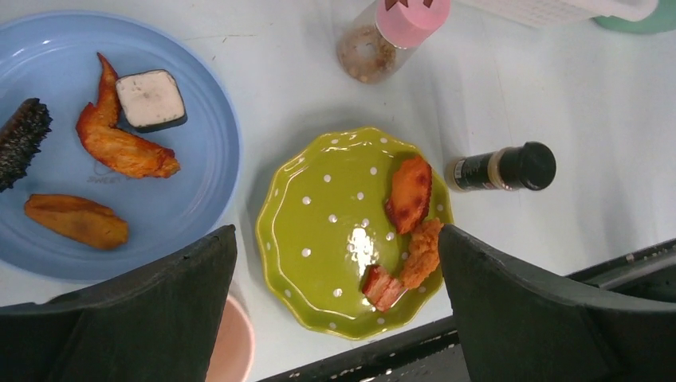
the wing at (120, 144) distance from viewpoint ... 25 cm.
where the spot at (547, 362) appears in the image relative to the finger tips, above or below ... Below.
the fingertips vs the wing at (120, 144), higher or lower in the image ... Lower.
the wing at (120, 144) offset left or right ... Left by 16 cm.
